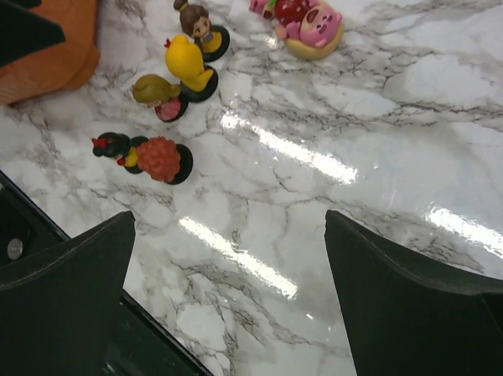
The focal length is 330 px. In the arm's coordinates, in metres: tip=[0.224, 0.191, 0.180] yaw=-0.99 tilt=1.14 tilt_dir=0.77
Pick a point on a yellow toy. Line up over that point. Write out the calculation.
Yellow toy: at (184, 58)
Spot straight below the gripper: (308, 235)
Offset right in the picture: about -0.098 m
Offset up in the picture: about 0.171 m
Picture right, in the arm's axes = (cos(yaw), sin(yaw)) = (cos(-0.99), sin(-0.99)) = (0.549, -0.836)
Picture up, in the arm's axes = (-sin(yaw), cos(yaw)) = (0.836, 0.549)
Move = offset right * picture right + offset up * picture up = -0.098 * (0.549, -0.836) + 0.171 * (0.836, 0.549) = (0.089, 0.176) m
Target = tip + move = (0.224, 0.191) + (0.089, 0.176) = (0.313, 0.367) m
Length of the move = sqrt(0.089^2 + 0.176^2) = 0.197 m
Lined up already (within 0.02 m)? 0.197 >= 0.02, so no
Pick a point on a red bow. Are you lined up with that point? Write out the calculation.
Red bow: at (101, 142)
Spot straight below the gripper: (308, 235)
Offset right in the picture: about -0.197 m
Offset up in the picture: about 0.099 m
Picture right, in the arm's axes = (cos(yaw), sin(yaw)) = (cos(-0.99), sin(-0.99)) = (0.549, -0.836)
Picture up, in the arm's axes = (-sin(yaw), cos(yaw)) = (0.836, 0.549)
Move = offset right * picture right + offset up * picture up = -0.197 * (0.549, -0.836) + 0.099 * (0.836, 0.549) = (-0.025, 0.219) m
Target = tip + move = (0.224, 0.191) + (-0.025, 0.219) = (0.199, 0.410) m
Length of the move = sqrt((-0.025)^2 + 0.219^2) = 0.220 m
Lined up (within 0.02 m)? 0.220 >= 0.02, so no
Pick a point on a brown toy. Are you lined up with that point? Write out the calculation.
Brown toy: at (211, 37)
Spot straight below the gripper: (308, 235)
Offset right in the picture: about -0.085 m
Offset up in the picture: about 0.211 m
Picture right, in the arm's axes = (cos(yaw), sin(yaw)) = (cos(-0.99), sin(-0.99)) = (0.549, -0.836)
Picture up, in the arm's axes = (-sin(yaw), cos(yaw)) = (0.836, 0.549)
Move = offset right * picture right + offset up * picture up = -0.085 * (0.549, -0.836) + 0.211 * (0.836, 0.549) = (0.130, 0.187) m
Target = tip + move = (0.224, 0.191) + (0.130, 0.187) = (0.354, 0.378) m
Length of the move = sqrt(0.130^2 + 0.187^2) = 0.228 m
Lined up (within 0.02 m)? 0.228 >= 0.02, so no
